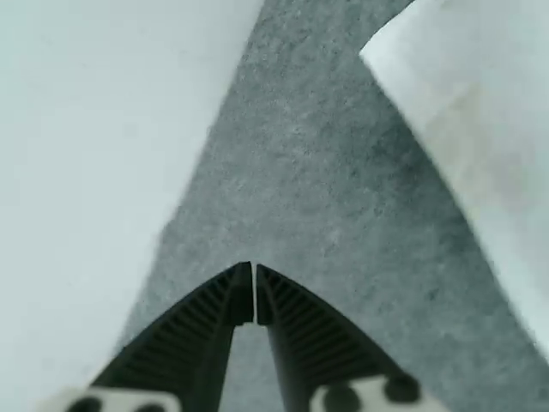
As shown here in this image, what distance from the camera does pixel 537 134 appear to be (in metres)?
0.179

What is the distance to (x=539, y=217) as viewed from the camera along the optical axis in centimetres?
17.6

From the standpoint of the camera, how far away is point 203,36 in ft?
0.985

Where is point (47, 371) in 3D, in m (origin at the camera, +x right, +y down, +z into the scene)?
(-0.233, 0.170, 0.400)

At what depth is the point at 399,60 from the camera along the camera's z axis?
0.227 meters

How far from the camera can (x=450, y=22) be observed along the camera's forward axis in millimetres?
208

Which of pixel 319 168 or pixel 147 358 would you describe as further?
pixel 319 168

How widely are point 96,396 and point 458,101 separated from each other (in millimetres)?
205

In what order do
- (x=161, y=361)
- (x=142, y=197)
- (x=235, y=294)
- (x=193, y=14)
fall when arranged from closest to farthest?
(x=161, y=361)
(x=235, y=294)
(x=193, y=14)
(x=142, y=197)

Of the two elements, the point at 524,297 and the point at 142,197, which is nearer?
the point at 524,297

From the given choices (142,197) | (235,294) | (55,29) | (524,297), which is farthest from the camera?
(142,197)

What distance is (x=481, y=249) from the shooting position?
0.626 feet

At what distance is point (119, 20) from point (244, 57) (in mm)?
97

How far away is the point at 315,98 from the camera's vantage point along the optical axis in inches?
10.48

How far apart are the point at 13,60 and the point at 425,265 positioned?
279 millimetres

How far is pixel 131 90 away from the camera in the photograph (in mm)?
294

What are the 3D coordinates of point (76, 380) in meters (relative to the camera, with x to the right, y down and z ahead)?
(-0.217, 0.192, 0.428)

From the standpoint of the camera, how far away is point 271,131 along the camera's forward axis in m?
0.292

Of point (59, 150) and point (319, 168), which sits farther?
point (59, 150)

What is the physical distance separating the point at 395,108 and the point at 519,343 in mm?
136

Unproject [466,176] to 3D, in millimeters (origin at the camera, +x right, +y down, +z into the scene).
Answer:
(98, -15, 198)

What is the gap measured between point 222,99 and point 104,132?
0.099m

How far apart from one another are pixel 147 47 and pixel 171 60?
20 millimetres
